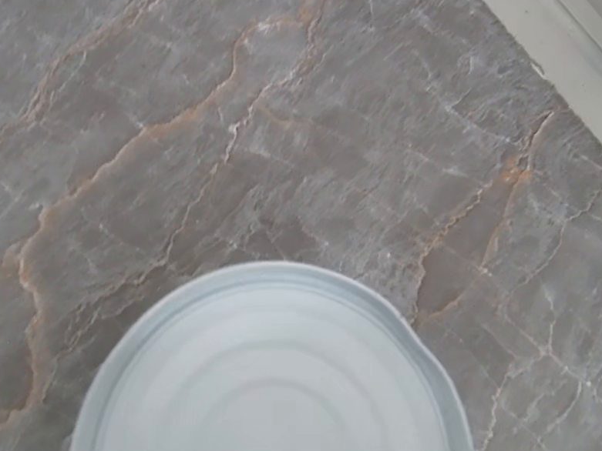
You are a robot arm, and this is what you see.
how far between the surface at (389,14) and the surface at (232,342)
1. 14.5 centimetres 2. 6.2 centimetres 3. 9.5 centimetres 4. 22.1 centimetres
1
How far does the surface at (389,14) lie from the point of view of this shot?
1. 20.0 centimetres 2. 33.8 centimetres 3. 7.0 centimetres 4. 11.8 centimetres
1
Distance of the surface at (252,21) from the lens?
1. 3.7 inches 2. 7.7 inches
2
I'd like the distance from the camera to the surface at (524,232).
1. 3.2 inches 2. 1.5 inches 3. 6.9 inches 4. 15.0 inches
3
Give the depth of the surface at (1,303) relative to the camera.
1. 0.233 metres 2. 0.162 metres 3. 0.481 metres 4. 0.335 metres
2
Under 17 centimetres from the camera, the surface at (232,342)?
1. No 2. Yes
2
